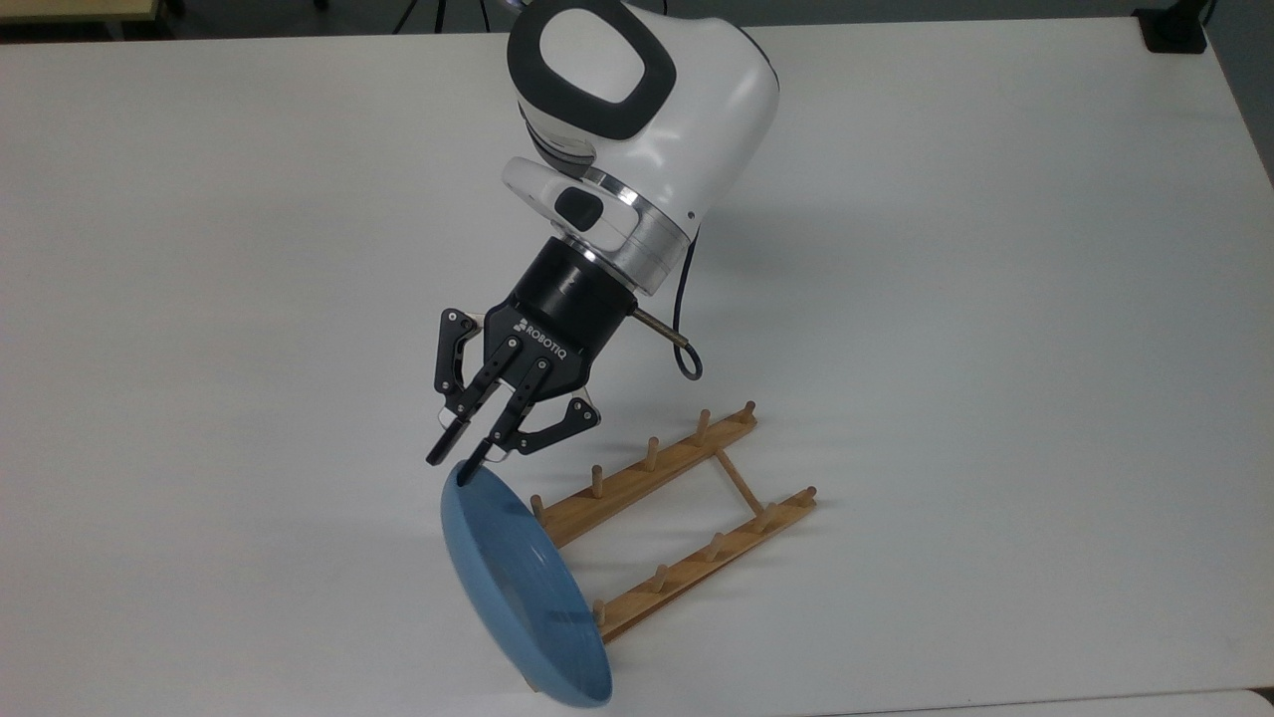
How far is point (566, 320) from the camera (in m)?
0.58
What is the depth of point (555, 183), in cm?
54.1
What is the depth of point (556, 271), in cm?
58.5
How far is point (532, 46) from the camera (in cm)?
57.4
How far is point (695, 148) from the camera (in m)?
0.58
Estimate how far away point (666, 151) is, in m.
0.58
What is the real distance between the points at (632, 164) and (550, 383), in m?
0.16
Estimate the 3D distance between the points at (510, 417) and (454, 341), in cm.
6.5
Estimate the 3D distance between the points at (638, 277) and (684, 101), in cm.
11.9
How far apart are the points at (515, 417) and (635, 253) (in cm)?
13.8
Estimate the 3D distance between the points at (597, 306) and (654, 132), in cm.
11.9
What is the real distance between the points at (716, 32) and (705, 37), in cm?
0.8
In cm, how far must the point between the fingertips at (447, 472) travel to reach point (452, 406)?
4.6
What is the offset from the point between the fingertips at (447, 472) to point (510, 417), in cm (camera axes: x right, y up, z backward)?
4.5, 3.9, 1.1
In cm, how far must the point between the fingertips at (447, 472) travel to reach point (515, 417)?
6.3
